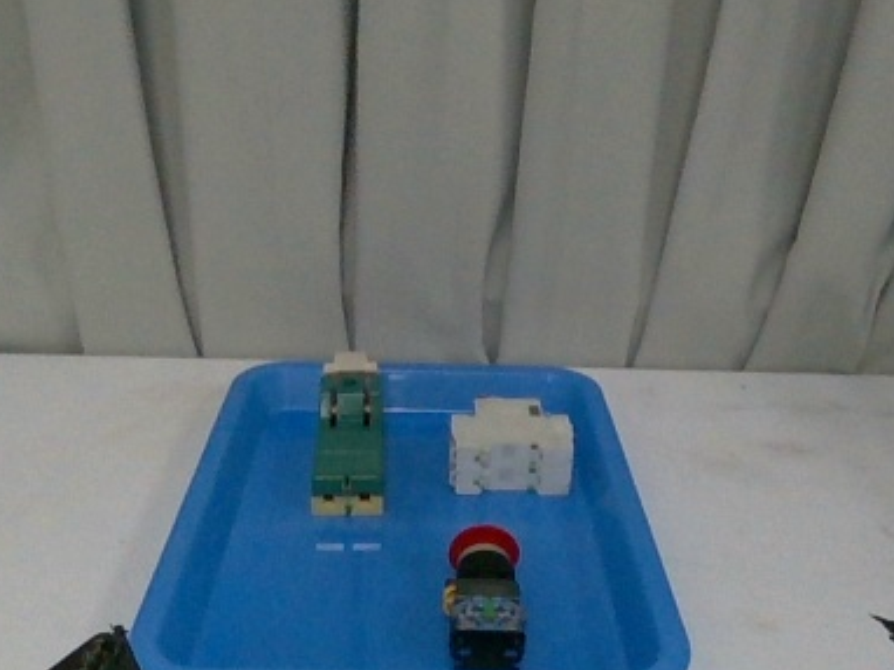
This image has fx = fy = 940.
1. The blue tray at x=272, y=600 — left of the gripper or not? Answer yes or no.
Yes.
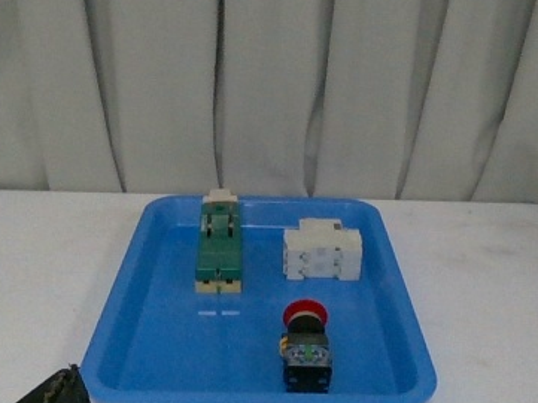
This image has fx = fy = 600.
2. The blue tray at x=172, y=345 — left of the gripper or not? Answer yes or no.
Yes.
